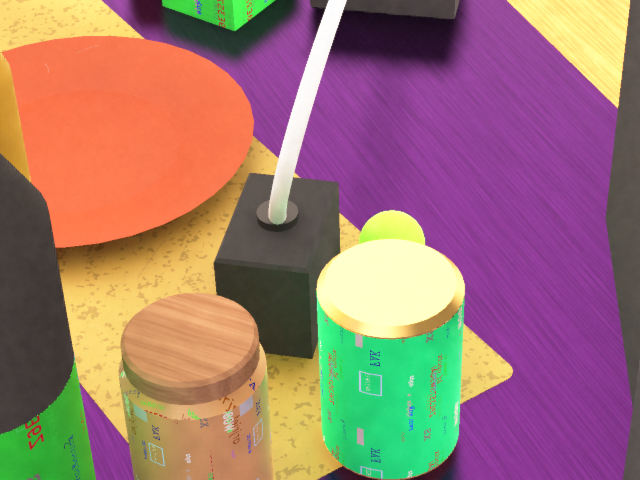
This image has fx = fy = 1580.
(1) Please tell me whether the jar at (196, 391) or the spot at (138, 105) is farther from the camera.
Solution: The farther one is the spot at (138, 105).
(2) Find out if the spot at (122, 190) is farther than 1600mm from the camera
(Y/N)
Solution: N
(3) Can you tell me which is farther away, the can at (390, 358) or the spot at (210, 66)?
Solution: The spot at (210, 66) is deeper.
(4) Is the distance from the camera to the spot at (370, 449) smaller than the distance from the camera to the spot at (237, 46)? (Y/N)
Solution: Y
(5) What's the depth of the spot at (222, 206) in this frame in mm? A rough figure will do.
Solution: 1014mm from the camera.
